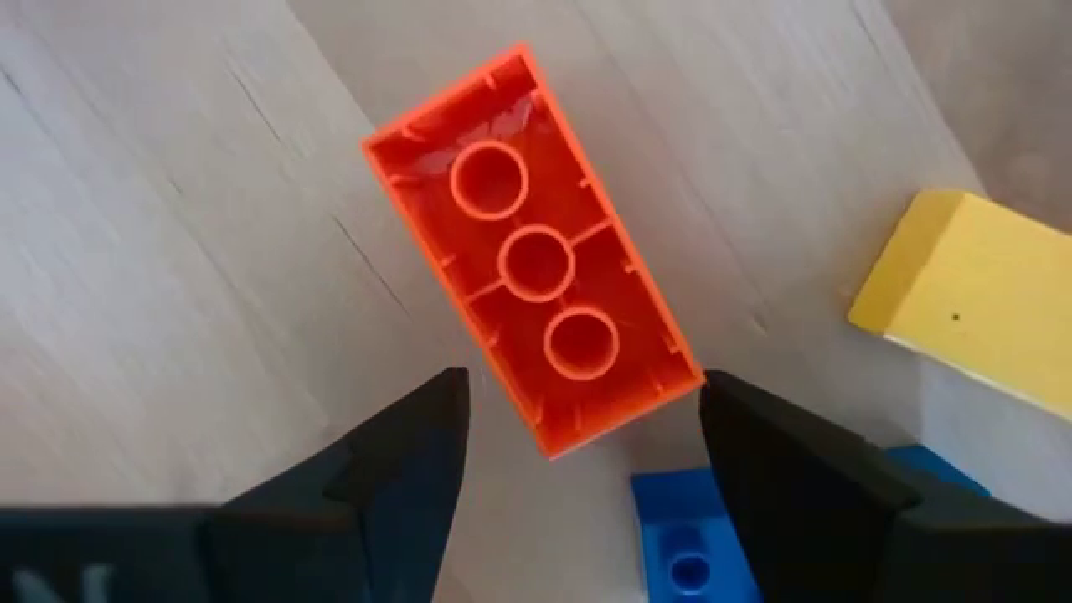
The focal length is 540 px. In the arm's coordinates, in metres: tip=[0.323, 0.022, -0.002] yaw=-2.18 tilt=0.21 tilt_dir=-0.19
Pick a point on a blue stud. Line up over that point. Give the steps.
Blue stud: at (695, 545)
Going straight down, the gripper lands at: (585, 382)
Offset right in the image ≈ 0.021 m
Offset up in the image ≈ -0.027 m
Image right, in the arm's axes = (cos(yaw), sin(yaw)) = (cos(-2.18), sin(-2.18)) = (-0.572, -0.820)
Image up, in the arm's axes = (-sin(yaw), cos(yaw)) = (0.820, -0.572)
Move = offset right × image right + offset up × image up = 0.021 × (-0.572, -0.820) + (-0.027) × (0.820, -0.572) = (-0.034, -0.002) m
New position = tip + move = (0.323, 0.022) + (-0.034, -0.002) = (0.289, 0.020) m
Length of the move = √((-0.034)² + (-0.002)²) = 0.034 m
Already lined up (within 0.02 m)? 0.034 ≥ 0.02, so no
